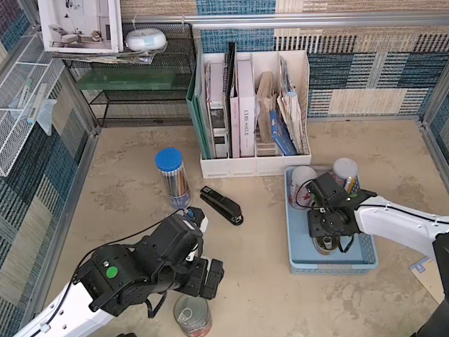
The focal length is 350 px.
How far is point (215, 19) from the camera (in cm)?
99.8
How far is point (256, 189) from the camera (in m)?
1.052
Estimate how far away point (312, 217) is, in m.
0.856
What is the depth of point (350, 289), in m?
0.864
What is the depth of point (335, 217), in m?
0.693
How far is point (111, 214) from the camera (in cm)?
100.8
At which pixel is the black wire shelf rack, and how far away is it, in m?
(143, 89), 0.942 m
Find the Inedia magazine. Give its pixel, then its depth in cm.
(80, 8), 79.8 cm
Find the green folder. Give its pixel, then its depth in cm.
(197, 95), 84.9 cm
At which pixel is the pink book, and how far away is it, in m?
(244, 132), 1.013 m
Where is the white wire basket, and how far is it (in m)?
(10, 116), 0.766 m
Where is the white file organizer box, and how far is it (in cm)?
(256, 107), 95.7 cm
